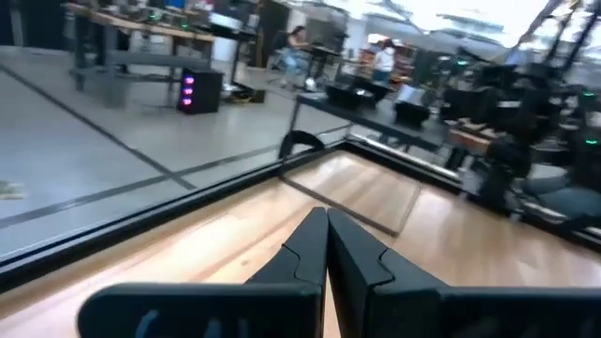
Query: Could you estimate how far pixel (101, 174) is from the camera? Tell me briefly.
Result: About 1.95 metres from the camera.
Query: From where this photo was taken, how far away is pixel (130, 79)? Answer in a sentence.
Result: It's 3.80 metres away.
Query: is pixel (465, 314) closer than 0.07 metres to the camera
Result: Yes
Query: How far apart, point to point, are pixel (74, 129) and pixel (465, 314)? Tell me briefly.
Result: approx 3.08 metres
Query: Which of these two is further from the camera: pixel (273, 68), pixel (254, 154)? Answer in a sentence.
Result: Pixel (273, 68) is further away.
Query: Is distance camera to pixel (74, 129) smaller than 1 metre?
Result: No
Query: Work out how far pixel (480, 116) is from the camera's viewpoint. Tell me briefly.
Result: Close to 0.54 metres.
